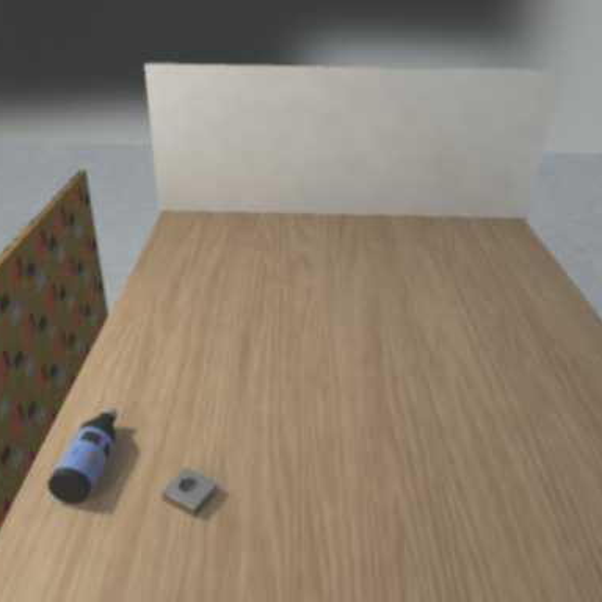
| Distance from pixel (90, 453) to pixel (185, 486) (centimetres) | 16.0 cm |
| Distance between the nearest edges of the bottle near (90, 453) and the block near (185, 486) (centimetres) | 10.8 cm |
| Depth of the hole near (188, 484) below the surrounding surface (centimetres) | 1.3 cm |
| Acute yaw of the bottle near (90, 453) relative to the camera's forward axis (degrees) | 5° |
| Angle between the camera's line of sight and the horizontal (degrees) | 31° |
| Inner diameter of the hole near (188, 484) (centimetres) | 3.0 cm |
